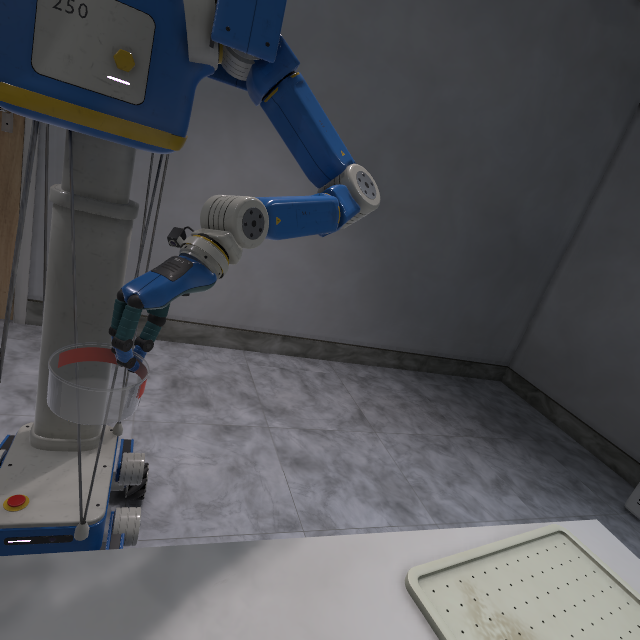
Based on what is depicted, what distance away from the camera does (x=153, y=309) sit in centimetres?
53.1

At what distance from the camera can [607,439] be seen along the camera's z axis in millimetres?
2764

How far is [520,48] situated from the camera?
2.48m

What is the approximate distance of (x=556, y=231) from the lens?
3134 millimetres

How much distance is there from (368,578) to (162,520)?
1041 millimetres

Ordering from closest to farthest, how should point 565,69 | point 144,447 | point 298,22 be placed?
point 144,447 → point 298,22 → point 565,69

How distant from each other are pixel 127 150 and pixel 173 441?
1238 mm

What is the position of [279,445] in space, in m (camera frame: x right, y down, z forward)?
(-0.184, 0.571, 1.949)

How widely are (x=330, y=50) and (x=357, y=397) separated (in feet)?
6.21

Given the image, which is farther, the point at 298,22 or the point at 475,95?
the point at 475,95

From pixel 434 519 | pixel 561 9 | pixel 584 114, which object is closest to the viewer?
pixel 434 519

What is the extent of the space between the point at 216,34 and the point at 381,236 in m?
2.12

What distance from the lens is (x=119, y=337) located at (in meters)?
0.48

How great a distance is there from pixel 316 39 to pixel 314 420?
192.3 cm

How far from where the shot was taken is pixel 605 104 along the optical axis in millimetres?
2818

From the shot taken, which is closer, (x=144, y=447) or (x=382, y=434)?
(x=144, y=447)

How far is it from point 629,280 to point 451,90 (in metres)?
1.68

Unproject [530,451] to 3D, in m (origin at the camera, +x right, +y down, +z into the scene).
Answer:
(1.283, 0.802, 2.611)

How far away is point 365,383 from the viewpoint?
2.80 m

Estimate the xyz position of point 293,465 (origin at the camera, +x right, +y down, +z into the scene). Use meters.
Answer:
(-0.115, 0.629, 1.851)

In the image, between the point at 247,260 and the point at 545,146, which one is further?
the point at 545,146

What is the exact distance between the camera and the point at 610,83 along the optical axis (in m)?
2.77

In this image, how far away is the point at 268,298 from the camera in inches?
103.82
